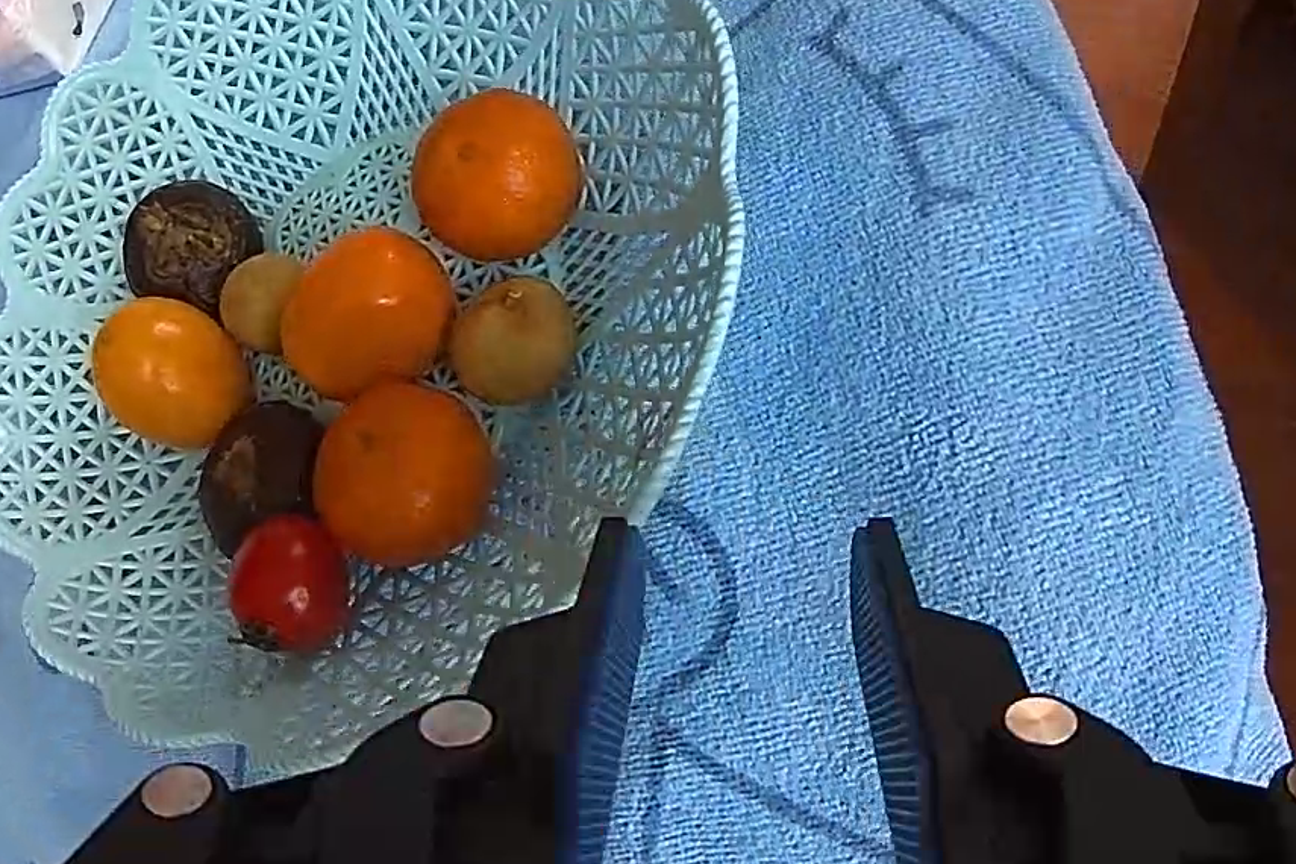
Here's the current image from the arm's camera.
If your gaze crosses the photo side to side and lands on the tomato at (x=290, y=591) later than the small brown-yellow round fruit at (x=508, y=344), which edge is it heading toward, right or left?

left

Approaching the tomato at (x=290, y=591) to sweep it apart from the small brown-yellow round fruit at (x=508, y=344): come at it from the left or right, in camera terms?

right

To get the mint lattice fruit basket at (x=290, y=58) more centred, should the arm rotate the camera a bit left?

yes

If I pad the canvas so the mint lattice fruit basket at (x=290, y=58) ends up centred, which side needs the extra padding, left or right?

left

